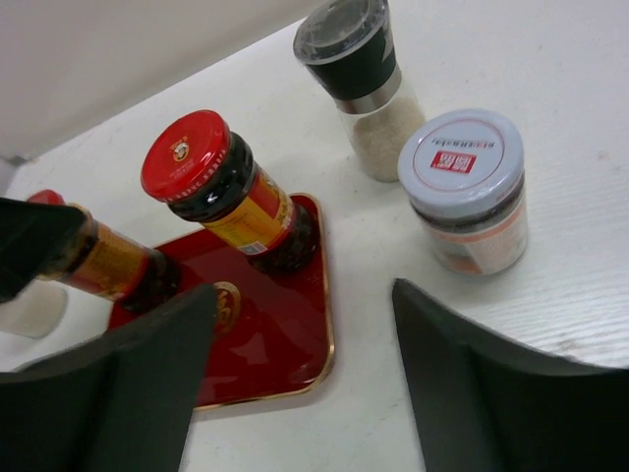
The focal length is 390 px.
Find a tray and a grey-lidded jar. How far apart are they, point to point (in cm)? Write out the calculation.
Tray: pixel (285, 354), depth: about 29.3 cm
Grey-lidded jar: pixel (462, 162), depth: about 19.1 cm
Difference across the image: about 15.7 cm
Depth difference = 29.3 - 19.1 = 10.2 cm
Distance = sqrt(difference across the image^2 + depth difference^2) = sqrt(15.7^2 + 10.2^2) = 18.7 cm
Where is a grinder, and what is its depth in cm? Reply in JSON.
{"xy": [360, 70], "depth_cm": 23.0}
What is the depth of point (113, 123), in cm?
64.1
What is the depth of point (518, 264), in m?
0.248
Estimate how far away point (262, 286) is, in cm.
33.2
